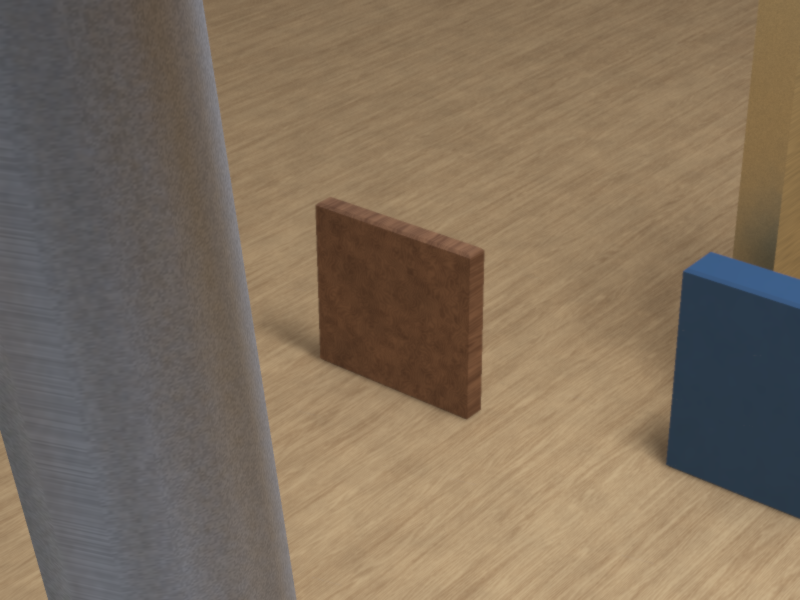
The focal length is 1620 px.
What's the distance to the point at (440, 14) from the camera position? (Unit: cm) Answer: 375.4 centimetres
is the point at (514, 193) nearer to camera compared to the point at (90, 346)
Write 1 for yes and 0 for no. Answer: 0
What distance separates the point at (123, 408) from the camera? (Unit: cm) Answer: 30.7 centimetres
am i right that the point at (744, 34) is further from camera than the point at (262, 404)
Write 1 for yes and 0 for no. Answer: 1
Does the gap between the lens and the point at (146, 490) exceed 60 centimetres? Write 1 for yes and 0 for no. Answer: 0
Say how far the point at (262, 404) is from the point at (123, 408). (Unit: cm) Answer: 4.1 centimetres
